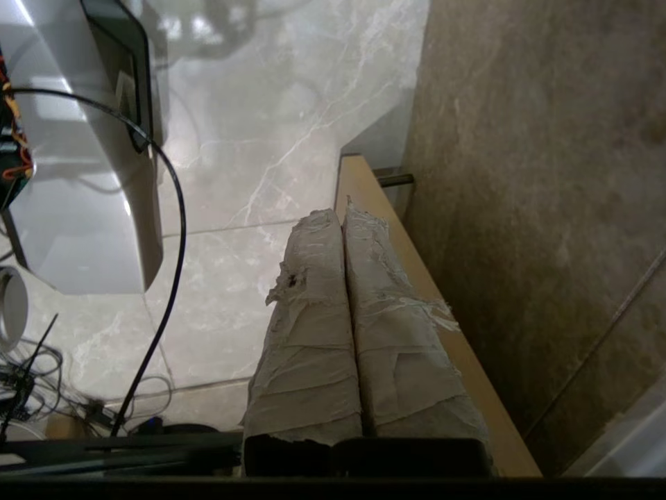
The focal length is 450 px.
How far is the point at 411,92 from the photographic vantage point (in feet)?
2.828

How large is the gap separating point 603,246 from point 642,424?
18.0 cm

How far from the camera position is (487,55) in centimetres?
60.7

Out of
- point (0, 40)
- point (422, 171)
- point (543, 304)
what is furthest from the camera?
point (422, 171)

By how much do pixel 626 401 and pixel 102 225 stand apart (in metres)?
0.615

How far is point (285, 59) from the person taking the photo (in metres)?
0.745

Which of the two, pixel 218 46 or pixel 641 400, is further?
pixel 218 46

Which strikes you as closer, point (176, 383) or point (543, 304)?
point (543, 304)

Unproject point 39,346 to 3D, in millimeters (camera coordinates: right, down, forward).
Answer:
(-643, 213, 922)

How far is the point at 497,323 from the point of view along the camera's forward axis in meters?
0.666

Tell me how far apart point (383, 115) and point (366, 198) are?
0.186 m

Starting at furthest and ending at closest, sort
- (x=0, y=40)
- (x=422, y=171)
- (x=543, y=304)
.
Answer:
(x=422, y=171), (x=543, y=304), (x=0, y=40)

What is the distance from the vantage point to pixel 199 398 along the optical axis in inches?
49.33

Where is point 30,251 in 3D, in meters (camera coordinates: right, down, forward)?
(-0.391, 0.002, 0.543)

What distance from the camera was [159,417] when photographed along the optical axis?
48.34 inches

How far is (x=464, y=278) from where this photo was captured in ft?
2.478

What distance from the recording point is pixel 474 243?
706mm

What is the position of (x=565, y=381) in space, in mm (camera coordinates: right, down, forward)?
(271, 154, 532)

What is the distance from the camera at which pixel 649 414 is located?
442mm

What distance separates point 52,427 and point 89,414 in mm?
92

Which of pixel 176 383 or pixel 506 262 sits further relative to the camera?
pixel 176 383

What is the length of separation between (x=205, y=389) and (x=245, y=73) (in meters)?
0.875

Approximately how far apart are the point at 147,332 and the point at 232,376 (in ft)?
1.011
